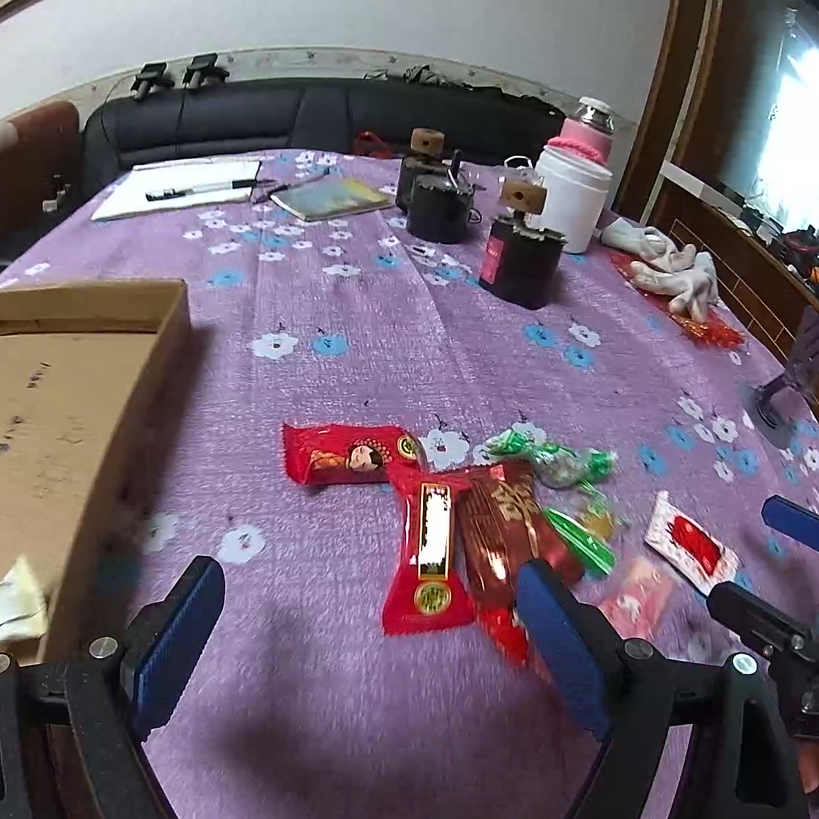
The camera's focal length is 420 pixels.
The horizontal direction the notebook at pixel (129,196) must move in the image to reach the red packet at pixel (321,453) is right.
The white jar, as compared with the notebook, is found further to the right in the image.
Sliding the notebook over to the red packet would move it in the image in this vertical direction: down.
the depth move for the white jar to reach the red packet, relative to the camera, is closer
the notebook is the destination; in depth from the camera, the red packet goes farther
